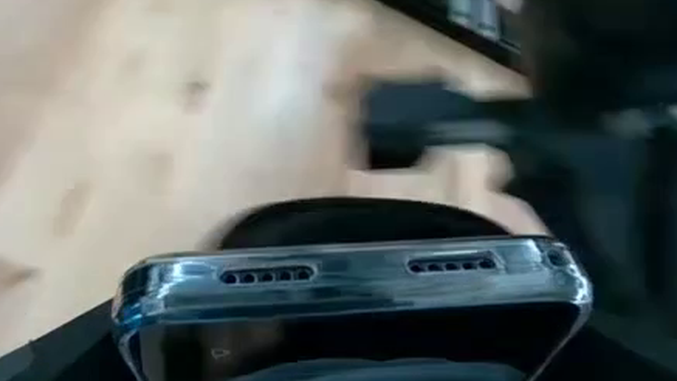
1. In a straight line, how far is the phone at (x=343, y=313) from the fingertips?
Around 42 mm.
